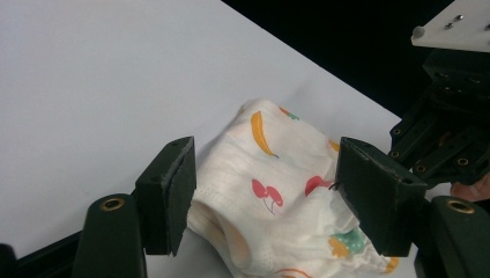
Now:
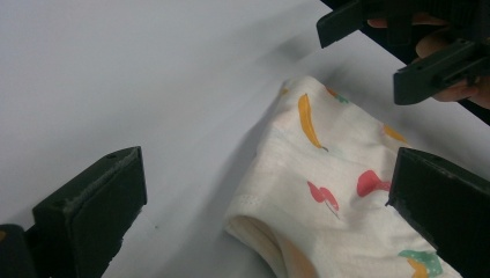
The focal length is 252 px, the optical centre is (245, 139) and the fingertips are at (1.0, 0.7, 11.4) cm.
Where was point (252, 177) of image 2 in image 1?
[202, 173]
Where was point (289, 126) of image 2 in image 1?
[241, 136]
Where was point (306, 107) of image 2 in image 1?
[259, 121]
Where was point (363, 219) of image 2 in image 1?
[302, 211]
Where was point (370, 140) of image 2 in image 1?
[319, 152]
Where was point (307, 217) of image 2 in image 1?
[251, 208]
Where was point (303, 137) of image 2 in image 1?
[254, 145]
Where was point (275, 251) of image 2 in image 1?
[219, 235]
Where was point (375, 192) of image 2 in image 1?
[317, 189]
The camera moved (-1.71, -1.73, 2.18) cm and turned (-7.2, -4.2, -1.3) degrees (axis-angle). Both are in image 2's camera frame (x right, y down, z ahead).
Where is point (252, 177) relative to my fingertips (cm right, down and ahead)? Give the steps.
Same point in image 1: (202, 173)
Lens distortion: small
Without the rotation = (202, 173) rotated by (7.2, 4.2, 1.3) degrees = (221, 140)
Disparity in y = 140 - 177 = -37 px
Pixels from centre = 140 - 139 = 1 px
Depth = (focal length * move down - pixels from centre * move ahead) / disparity = (252 * (-1.73) - 1 * 2.18) / (-37) = (-435.96 - 2.18) / (-37) = -438.14 / (-37) = 11.8 cm
Right of the camera = (x - centre x) * depth / focal length = (252 - 245) * 11.8 / 252 = 0.3 cm
Down from the camera = (y - centre y) * depth / focal length = (177 - 139) * 11.8 / 252 = 1.8 cm
Offset = (right, down, depth) - fingertips = (0.3, 1.8, 11.8) - (1.0, 0.7, 11.4) = (-0.7, 1.1, 0.4) cm
Between the fingers? maybe
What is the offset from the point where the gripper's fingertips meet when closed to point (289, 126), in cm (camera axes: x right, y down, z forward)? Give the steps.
Same point in image 1: (241, 136)
Lens distortion: small
Without the rotation = (241, 136) rotated by (7.2, 4.2, 1.3) degrees = (260, 104)
Disparity in x = 260 - 289 = -29 px
Pixels from centre = 260 - 245 = 15 px
Depth = (focal length * move right - pixels from centre * move ahead) / disparity = (252 * (-1.71) - 15 * 2.18) / (-29) = (-430.92 - 32.7) / (-29) = -463.62 / (-29) = 16.0 cm
Right of the camera = (x - centre x) * depth / focal length = (289 - 245) * 16.0 / 252 = 2.8 cm
Down from the camera = (y - centre y) * depth / focal length = (126 - 139) * 16.0 / 252 = -0.8 cm
Offset = (right, down, depth) - fingertips = (2.8, -0.8, 16.0) - (1.0, 0.7, 11.4) = (1.8, -1.5, 4.6) cm
Between the fingers? no
